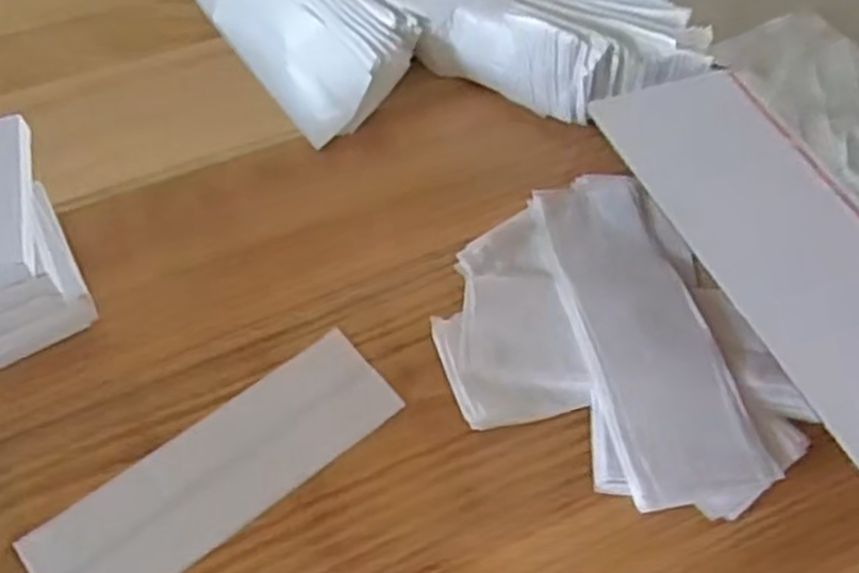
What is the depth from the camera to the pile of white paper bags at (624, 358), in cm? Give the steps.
Opposite edges: (504, 221), (734, 519)
Actual size parallel to the image plane: about 26.2 cm
Size in the image = sqrt((734 - 504)^2 + (519 - 221)^2) = 376 px
Focal length: about 830 px
Depth = focal length * actual size / size in the image = 830 * 26.2 / 376 = 57.8 cm
